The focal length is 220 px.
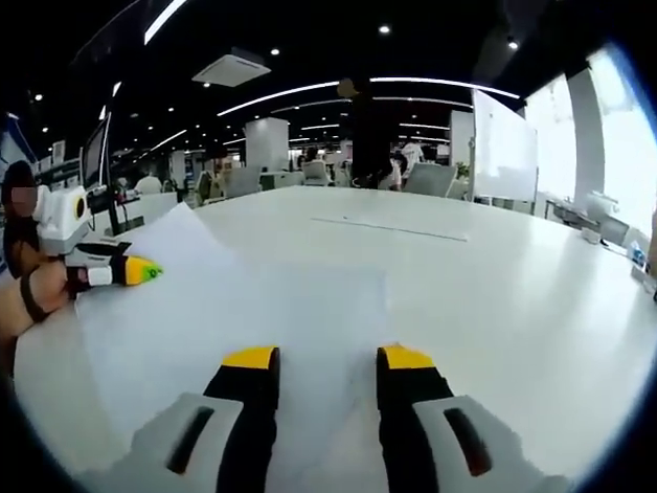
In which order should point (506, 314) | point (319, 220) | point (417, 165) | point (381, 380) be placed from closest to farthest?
1. point (381, 380)
2. point (506, 314)
3. point (319, 220)
4. point (417, 165)

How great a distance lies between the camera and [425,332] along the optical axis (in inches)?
5.50

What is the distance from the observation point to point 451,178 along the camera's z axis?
0.899 meters

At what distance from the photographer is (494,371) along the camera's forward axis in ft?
0.307

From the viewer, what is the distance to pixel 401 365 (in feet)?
0.269

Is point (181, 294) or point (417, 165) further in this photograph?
point (417, 165)

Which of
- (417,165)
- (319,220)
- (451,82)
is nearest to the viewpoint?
(319,220)

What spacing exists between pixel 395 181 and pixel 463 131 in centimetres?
385.5

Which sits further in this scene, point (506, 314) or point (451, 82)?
point (451, 82)

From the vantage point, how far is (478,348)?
0.116m

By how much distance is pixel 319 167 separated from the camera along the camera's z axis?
3.472 m

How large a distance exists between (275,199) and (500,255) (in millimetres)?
664

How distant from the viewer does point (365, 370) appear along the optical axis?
112 millimetres

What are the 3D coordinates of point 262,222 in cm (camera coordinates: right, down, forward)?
(-13.3, -4.9, 42.9)

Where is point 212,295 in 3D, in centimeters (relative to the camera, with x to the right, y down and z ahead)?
(-10.6, 4.5, 17.9)

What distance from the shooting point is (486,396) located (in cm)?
7.8

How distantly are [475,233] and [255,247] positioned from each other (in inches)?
15.74

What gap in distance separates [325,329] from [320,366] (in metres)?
0.034

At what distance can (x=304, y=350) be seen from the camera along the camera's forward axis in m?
0.128

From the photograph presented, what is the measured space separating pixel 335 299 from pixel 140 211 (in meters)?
2.143

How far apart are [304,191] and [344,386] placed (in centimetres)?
91.5

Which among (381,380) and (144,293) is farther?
(144,293)

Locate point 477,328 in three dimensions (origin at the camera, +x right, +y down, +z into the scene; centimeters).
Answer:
(11.6, 6.3, 13.5)
